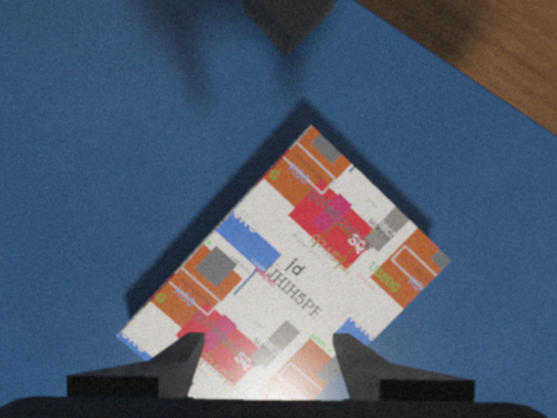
[INFO] farther one between the block at (x=290, y=2) and the spot at pixel (x=148, y=239): the spot at pixel (x=148, y=239)
[INFO] camera depth of the book at (x=289, y=279): 250 millimeters
[INFO] sensor-to-spot at pixel (x=386, y=94) distance: 268 millimeters
[INFO] the spot at pixel (x=222, y=44) depth from viewpoint: 257 millimeters
